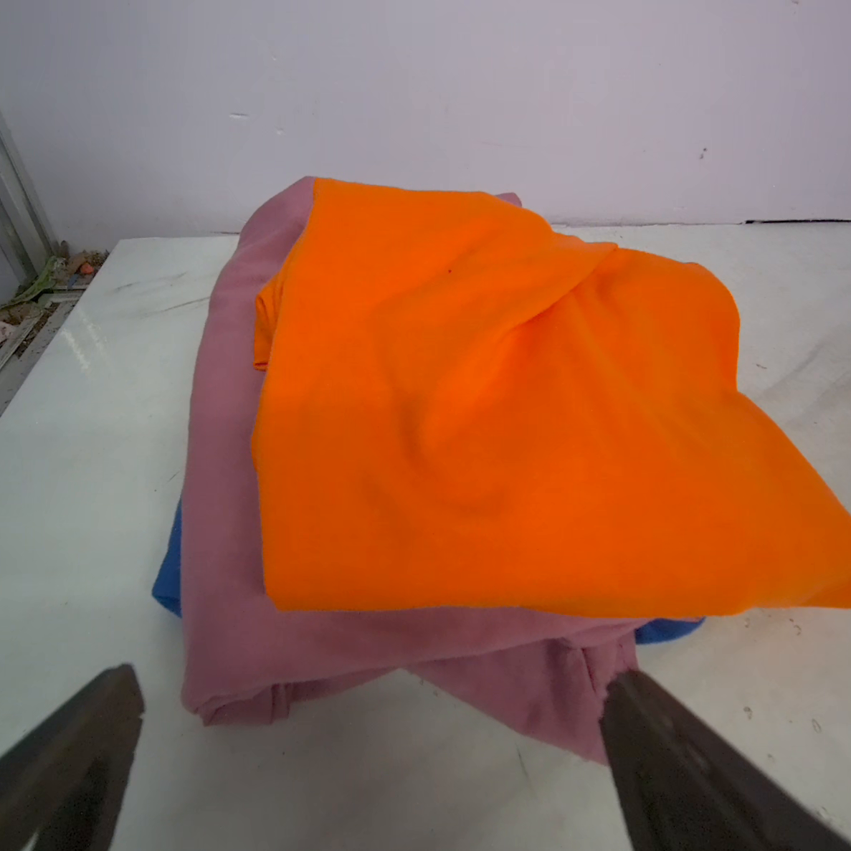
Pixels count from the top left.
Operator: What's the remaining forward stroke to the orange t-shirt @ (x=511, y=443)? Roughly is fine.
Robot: About 6 cm.
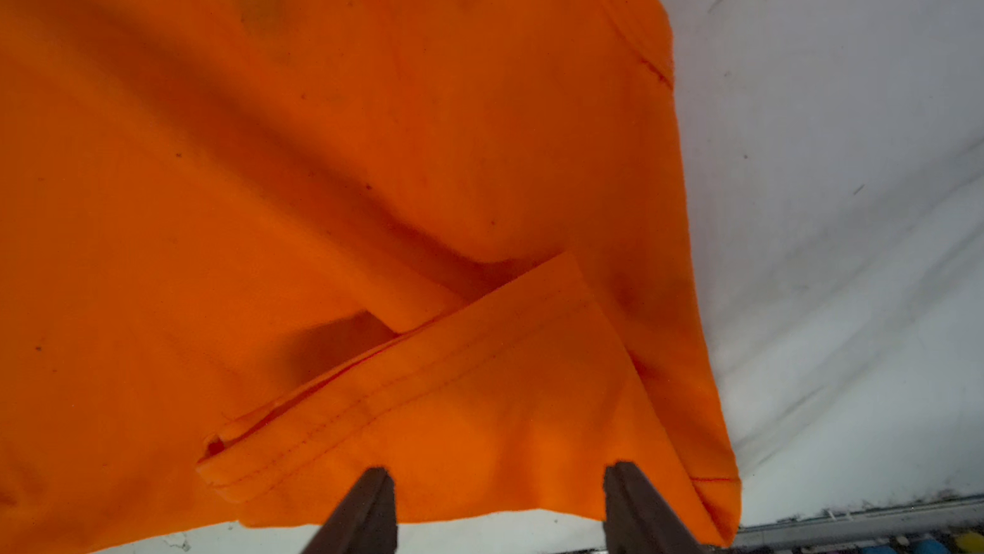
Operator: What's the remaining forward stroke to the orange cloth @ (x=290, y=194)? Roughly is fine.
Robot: About 8 cm.
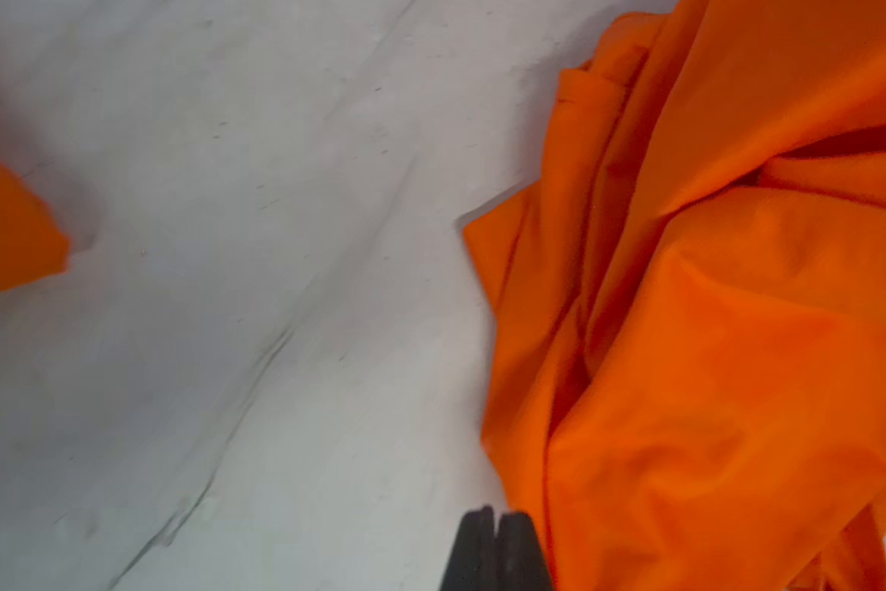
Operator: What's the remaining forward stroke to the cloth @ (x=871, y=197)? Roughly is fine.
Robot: About 8 cm.
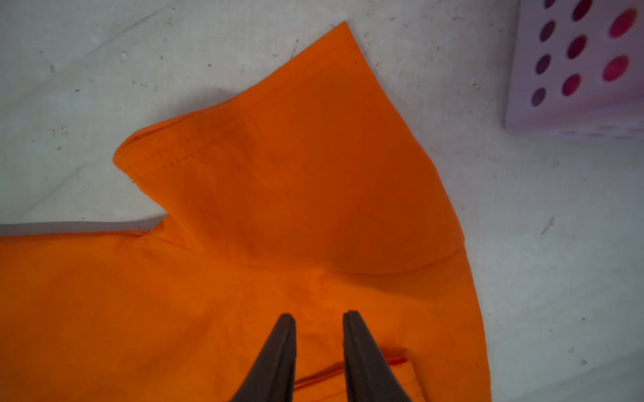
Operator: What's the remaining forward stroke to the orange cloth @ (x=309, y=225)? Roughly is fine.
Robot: About 5 cm.
